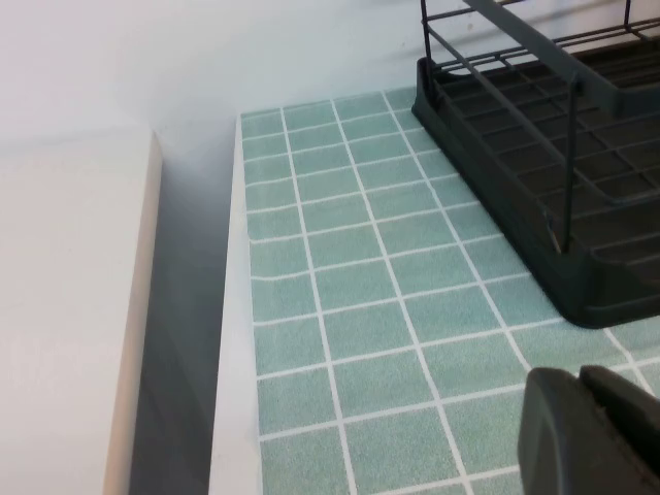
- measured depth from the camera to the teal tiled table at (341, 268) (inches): 16
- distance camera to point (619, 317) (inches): 13
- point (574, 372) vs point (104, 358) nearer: point (574, 372)
